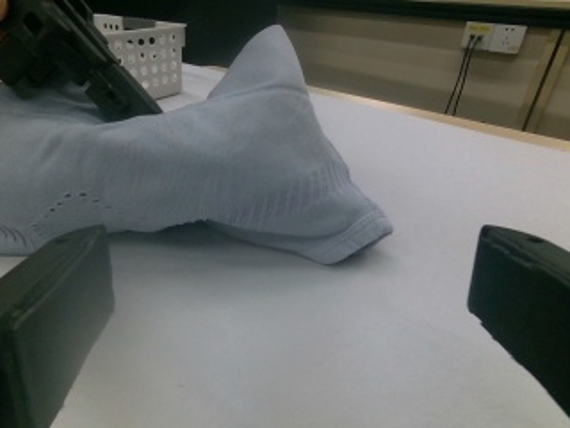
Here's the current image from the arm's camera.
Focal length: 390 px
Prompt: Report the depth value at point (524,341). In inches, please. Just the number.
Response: 3.2

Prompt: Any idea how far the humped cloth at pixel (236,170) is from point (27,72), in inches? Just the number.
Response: 5.3

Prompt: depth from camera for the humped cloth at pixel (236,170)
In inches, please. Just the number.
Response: 7.6

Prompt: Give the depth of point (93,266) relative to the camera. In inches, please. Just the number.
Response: 3.1

